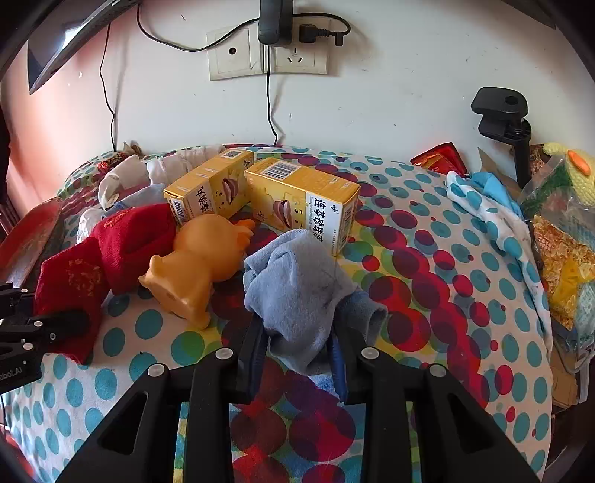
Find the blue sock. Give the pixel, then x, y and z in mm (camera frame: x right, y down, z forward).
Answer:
[298,294], at (1, 17, 91)

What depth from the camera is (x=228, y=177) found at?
17.9cm

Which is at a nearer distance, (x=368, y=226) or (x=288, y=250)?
(x=288, y=250)

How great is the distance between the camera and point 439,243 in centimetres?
17.9

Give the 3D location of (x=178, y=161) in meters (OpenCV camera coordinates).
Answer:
(-0.123, -0.096, 0.204)

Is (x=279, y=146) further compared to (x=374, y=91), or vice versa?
(x=279, y=146)

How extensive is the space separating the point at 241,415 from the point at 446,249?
0.660 feet

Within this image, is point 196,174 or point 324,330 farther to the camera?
point 196,174

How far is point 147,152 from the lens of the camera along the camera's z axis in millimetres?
352

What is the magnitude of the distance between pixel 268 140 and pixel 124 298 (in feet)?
0.922

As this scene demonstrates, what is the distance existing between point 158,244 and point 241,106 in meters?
0.256

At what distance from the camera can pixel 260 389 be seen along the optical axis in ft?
0.351

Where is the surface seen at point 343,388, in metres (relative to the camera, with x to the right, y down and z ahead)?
(0.016, 0.046, 0.067)

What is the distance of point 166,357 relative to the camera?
0.380ft

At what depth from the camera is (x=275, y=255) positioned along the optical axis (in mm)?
99

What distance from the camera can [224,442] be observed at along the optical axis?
0.042 m

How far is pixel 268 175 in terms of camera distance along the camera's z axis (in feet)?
0.520

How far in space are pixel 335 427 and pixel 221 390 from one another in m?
0.072
